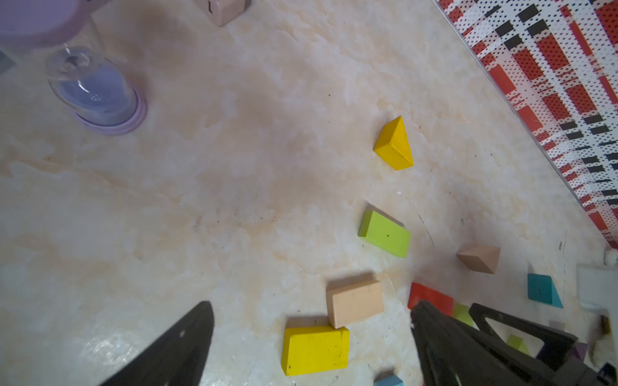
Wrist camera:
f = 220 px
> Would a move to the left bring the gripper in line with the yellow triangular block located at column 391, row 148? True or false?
false
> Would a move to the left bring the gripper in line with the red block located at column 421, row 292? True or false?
false
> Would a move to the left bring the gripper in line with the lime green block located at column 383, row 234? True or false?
false
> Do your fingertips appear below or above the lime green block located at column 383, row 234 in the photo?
below
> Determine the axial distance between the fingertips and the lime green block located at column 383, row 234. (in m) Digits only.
0.130
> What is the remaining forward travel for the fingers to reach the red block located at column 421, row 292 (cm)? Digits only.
11.5
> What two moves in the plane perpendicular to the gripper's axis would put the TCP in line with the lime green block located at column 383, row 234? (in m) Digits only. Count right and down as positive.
(0.078, 0.058)
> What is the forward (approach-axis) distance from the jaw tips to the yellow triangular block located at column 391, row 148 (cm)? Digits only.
17.6
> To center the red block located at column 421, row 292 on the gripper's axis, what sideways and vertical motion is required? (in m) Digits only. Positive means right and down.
(0.129, 0.127)
